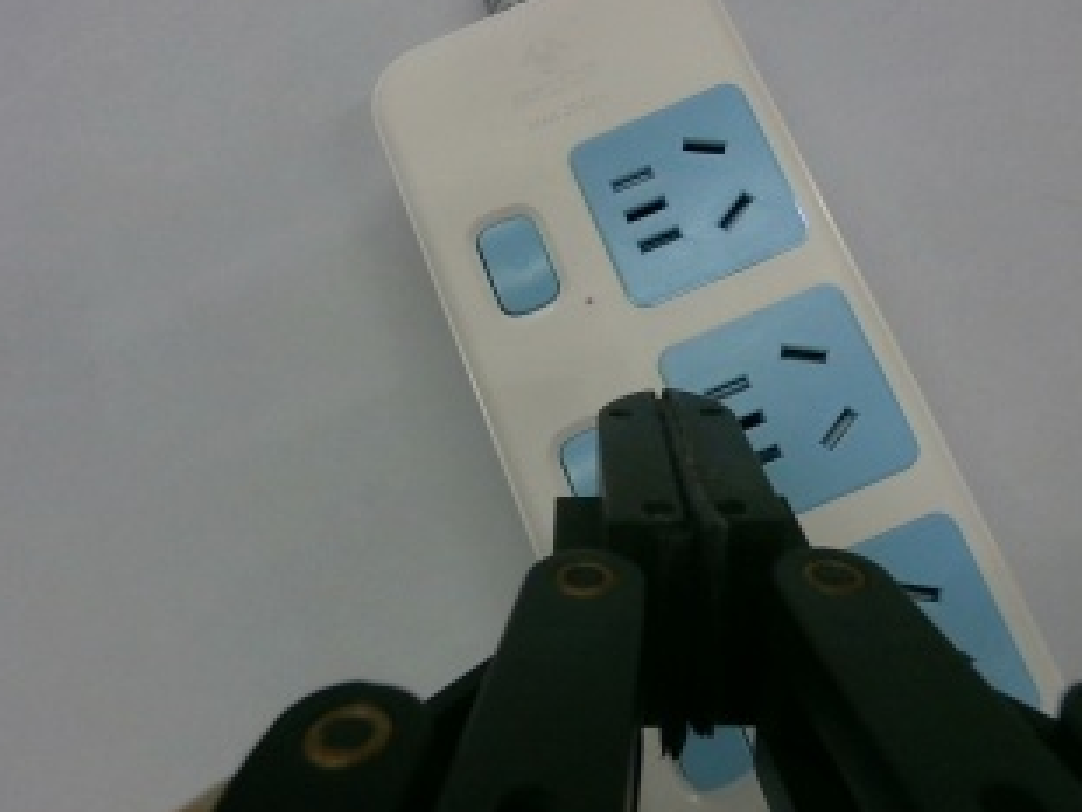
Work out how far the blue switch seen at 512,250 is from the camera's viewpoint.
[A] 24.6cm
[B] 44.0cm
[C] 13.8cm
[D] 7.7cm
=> [C]
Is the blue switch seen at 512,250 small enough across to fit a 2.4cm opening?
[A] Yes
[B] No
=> [A]
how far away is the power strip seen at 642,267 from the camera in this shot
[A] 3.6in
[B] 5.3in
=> [B]
